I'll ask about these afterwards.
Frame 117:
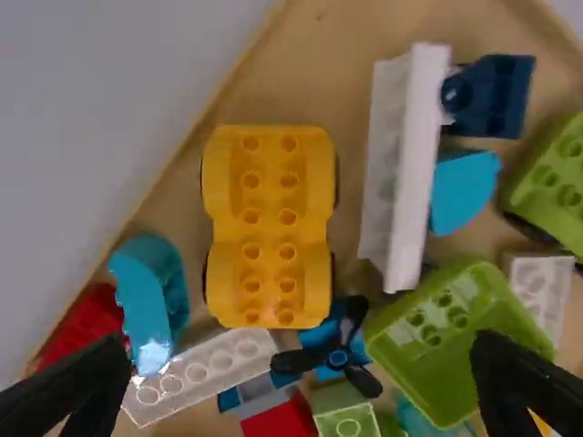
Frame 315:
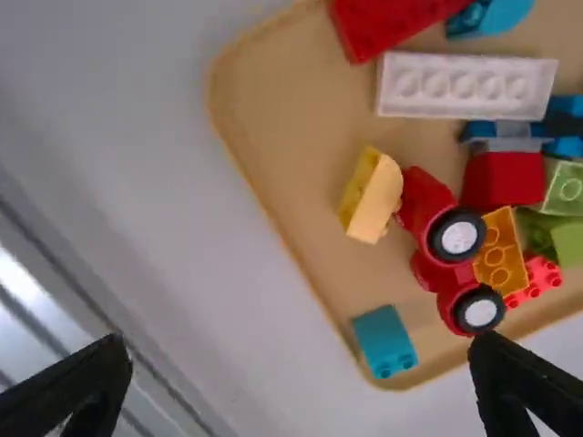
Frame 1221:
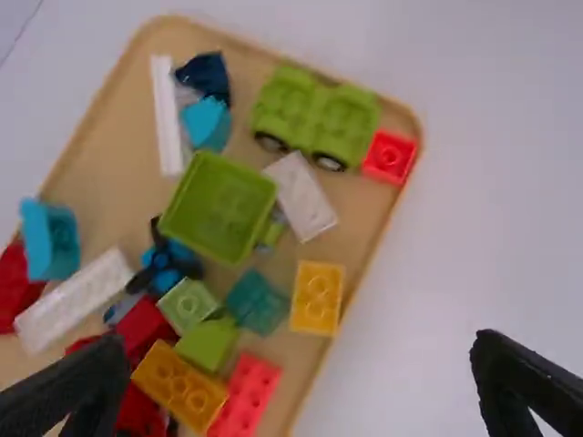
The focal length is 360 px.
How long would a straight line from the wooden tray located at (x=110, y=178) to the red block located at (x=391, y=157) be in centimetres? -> 23.2 cm
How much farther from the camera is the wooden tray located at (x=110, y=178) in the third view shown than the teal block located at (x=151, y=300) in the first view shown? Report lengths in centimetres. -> 13.7 cm
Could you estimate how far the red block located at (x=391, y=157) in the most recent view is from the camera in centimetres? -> 26.1 cm
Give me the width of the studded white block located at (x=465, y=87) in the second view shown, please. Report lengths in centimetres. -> 3.3 cm
